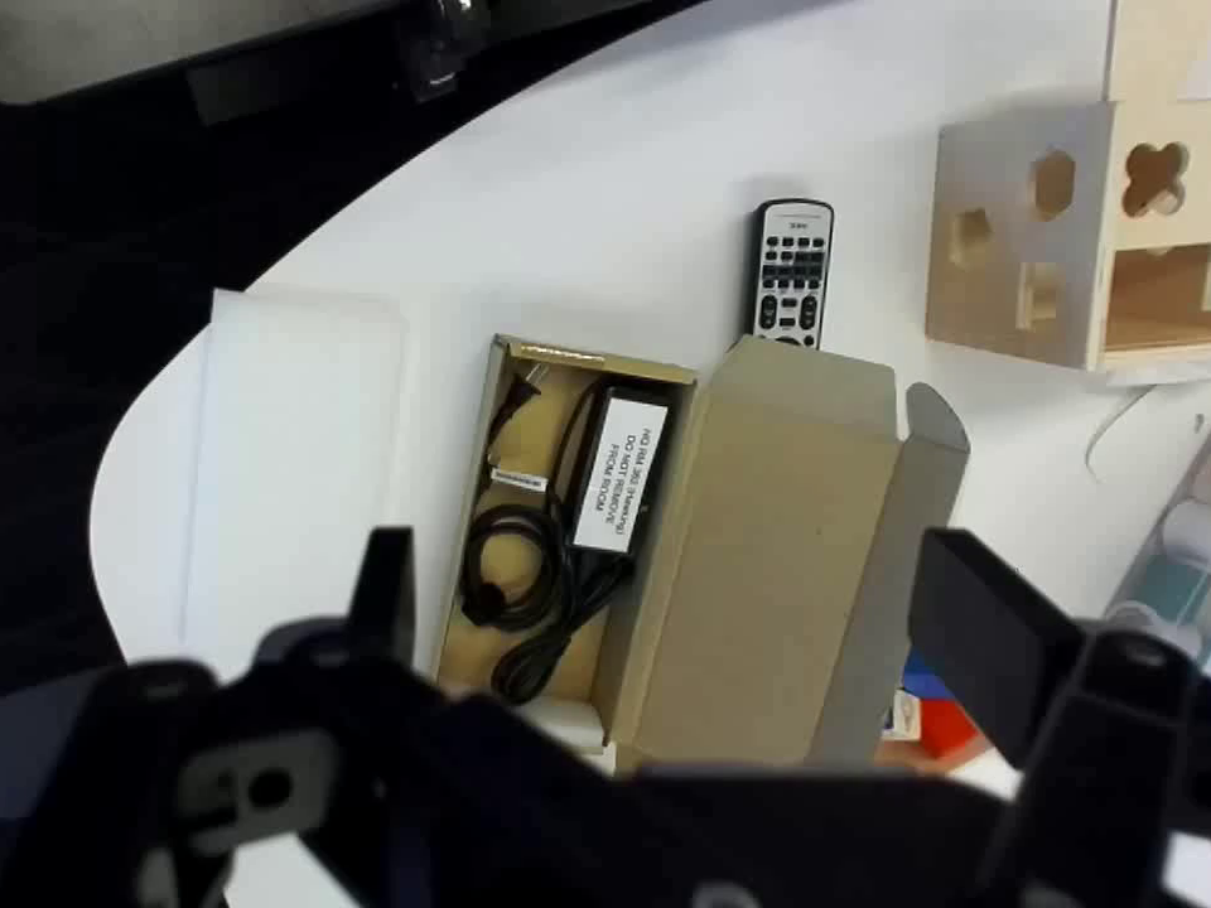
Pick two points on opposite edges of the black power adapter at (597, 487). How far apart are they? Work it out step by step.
True span ≈ 18.8 cm
Endpoints: (492, 625), (666, 398)
Span in the image = √((666 − 492)² + (625 − 398)²) = 286 px
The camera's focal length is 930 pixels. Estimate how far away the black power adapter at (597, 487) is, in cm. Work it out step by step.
Depth = focal length × true span / span in the image = 930 × 18.8 / 286 = 61.1 cm
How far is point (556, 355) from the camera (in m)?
0.556
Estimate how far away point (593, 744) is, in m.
0.622
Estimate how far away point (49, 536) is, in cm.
133.6
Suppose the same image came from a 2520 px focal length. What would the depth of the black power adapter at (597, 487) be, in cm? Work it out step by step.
Depth = focal length × true span / span in the image = 2520 × 18.8 / 286 = 165.7 cm
